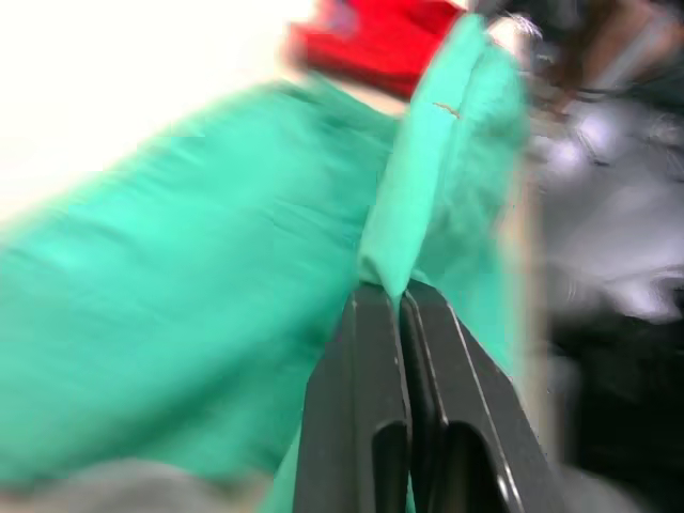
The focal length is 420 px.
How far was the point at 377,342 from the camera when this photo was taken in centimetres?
6.6

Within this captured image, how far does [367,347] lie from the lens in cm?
6.5

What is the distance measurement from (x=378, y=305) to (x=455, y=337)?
14 millimetres

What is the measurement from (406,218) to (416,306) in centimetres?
2.6

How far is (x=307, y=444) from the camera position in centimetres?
5.7

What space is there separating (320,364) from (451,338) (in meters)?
0.022

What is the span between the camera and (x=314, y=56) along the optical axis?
40.5 centimetres

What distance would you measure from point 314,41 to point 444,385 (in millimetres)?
416

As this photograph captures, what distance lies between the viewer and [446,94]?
4.66 inches

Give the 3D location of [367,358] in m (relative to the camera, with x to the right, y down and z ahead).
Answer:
(0.004, 0.015, 0.063)

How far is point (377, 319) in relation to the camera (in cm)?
7.1

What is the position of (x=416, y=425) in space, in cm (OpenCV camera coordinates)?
(1.2, 2.5, 6.2)

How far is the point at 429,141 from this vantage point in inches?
4.21

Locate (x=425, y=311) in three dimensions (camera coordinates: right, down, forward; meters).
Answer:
(0.015, 0.010, 0.072)

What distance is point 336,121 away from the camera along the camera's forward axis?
0.339 m

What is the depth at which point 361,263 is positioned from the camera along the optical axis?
8.9cm

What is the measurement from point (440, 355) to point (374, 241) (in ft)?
0.107
